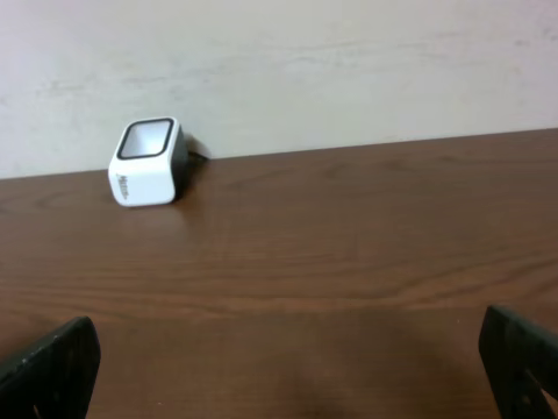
Q1. tool tip to the white cube scanner at [148, 170], distance please
A1. 16.6 in

